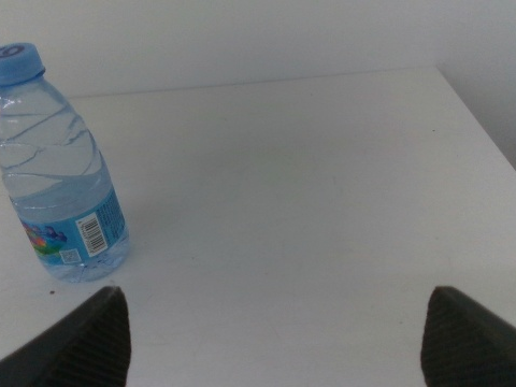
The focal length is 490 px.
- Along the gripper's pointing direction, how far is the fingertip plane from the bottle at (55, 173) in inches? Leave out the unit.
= 7.5
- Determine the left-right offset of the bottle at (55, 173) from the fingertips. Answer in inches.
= left by 5.1
